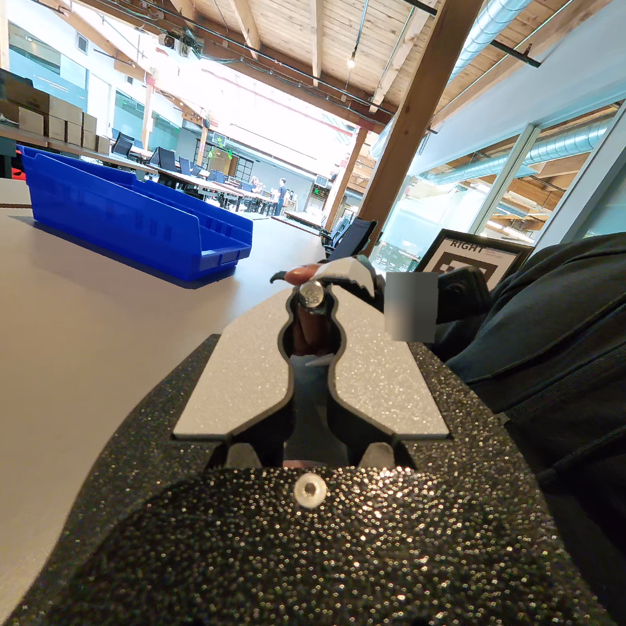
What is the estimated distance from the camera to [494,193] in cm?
270.4

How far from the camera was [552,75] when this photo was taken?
2371 mm

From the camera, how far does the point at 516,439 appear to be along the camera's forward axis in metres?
0.219

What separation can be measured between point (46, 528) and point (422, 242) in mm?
4779

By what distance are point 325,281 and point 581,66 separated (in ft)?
11.335

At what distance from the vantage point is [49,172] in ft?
1.240

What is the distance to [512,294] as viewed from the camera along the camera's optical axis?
35.0 centimetres

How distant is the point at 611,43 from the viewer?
1.890 metres

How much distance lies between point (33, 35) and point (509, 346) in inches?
334.93

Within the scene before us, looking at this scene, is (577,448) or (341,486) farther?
(577,448)

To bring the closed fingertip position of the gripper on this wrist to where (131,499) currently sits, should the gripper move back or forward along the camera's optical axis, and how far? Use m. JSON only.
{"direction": "back", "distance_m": 0.092}

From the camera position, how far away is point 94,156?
6.646 ft

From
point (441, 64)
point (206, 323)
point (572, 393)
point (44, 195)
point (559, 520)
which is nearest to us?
point (559, 520)

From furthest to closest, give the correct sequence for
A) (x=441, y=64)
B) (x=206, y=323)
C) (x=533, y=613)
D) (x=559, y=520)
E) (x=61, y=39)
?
(x=61, y=39)
(x=441, y=64)
(x=206, y=323)
(x=559, y=520)
(x=533, y=613)

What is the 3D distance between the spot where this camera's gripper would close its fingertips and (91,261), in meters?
0.377

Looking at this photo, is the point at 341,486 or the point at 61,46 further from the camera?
the point at 61,46

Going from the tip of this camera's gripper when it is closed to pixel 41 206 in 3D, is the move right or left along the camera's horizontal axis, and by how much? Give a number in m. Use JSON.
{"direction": "left", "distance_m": 0.416}

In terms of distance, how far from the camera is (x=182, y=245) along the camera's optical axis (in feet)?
1.259

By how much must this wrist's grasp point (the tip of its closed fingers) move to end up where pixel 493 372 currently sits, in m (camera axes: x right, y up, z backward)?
(0.189, -0.072, -0.131)

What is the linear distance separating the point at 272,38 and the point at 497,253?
6.217m

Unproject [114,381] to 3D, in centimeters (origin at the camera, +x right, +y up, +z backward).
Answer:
(-15.1, -5.2, -19.9)

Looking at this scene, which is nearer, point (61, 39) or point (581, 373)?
point (581, 373)

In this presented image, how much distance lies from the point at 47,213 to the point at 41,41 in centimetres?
794.3

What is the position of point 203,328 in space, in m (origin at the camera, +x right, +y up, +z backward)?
(-0.130, -0.018, -0.312)

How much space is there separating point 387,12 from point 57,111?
3859 mm

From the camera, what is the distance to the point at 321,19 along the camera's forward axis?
3.694 meters

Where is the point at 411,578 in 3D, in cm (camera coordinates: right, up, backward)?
(1.5, -4.1, -4.0)
